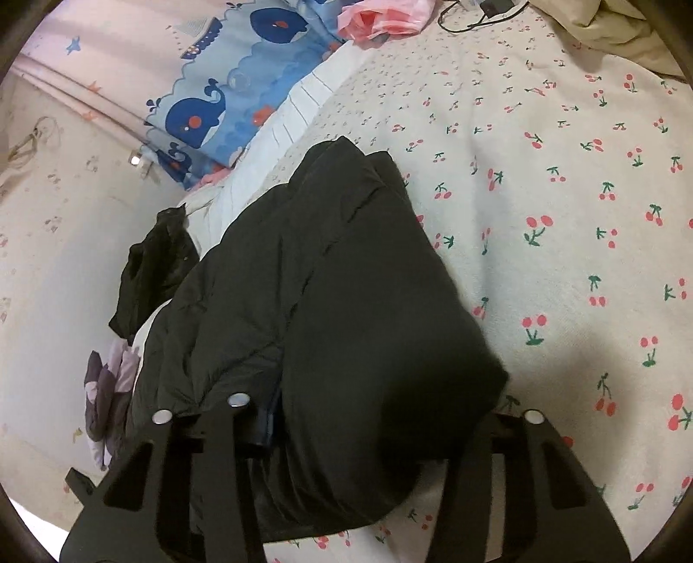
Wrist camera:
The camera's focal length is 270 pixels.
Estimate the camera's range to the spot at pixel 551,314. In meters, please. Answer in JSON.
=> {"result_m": 0.090}
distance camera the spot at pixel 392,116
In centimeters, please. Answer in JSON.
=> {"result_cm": 27.4}
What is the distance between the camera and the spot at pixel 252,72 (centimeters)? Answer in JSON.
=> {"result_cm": 71.1}
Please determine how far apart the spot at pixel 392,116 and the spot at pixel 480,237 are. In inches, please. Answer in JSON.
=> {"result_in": 8.9}
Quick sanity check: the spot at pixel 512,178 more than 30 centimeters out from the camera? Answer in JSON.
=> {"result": false}
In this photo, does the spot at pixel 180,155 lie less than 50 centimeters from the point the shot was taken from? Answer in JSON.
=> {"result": false}
